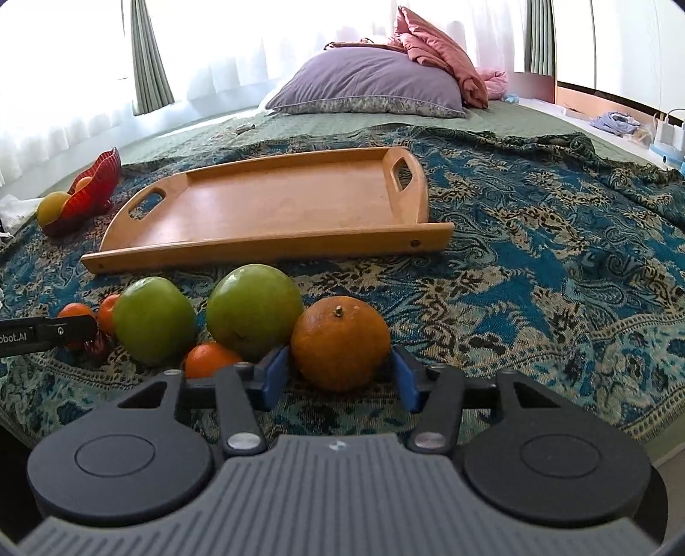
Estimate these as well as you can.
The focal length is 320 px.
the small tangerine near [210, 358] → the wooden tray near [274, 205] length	23 cm
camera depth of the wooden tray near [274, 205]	34 cm
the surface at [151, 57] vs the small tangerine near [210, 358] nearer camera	the small tangerine near [210, 358]
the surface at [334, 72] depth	92 cm
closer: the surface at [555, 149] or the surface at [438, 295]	the surface at [438, 295]
